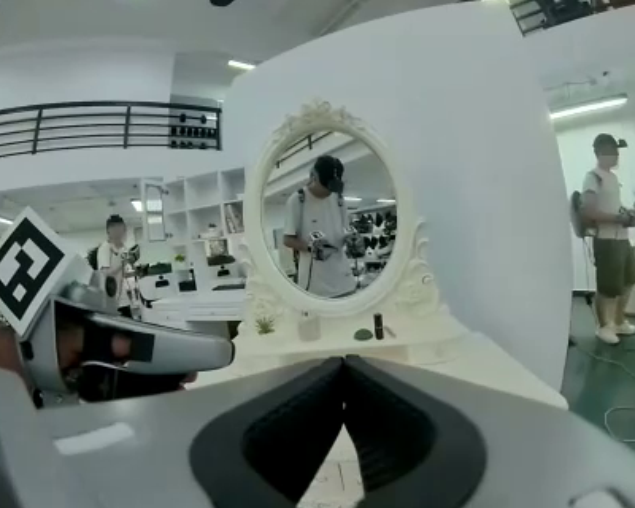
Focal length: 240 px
**Question:** How far is the spot at (x=548, y=304) from where the picture was taken, in millimeters? A rough figure will do. Answer in JSON.
**Answer:** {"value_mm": 605}

**Question:** Of the spot at (x=173, y=148) and the spot at (x=183, y=302), which sits deeper in the scene? Answer in JSON.
**Answer:** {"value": "spot at (x=173, y=148)"}

**Question:** Determine whether the spot at (x=175, y=254) or the spot at (x=475, y=205) is closer to the camera. Answer in JSON.
**Answer:** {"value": "spot at (x=475, y=205)"}

**Question:** Depth estimate for the spot at (x=537, y=327), please. In millimeters, please. A rough figure will do. Answer in JSON.
**Answer:** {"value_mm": 632}

**Question:** what is distance of the spot at (x=488, y=137) to the camera
In millimeters, please. A rough figure will do. Answer in JSON.
**Answer:** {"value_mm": 682}

